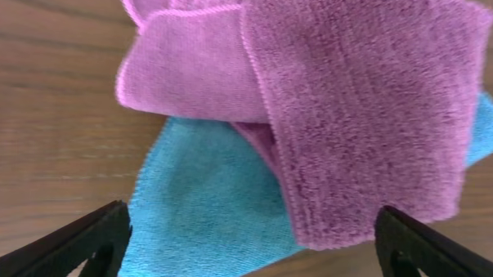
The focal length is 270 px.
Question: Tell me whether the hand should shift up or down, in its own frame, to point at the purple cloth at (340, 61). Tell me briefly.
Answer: You'd move up.

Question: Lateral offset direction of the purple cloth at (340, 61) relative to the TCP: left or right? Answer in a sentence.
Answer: Measured against the claw, the purple cloth at (340, 61) lies right.

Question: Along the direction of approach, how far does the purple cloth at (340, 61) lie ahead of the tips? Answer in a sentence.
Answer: The axial distance from the jaws to the purple cloth at (340, 61) is 61 millimetres.

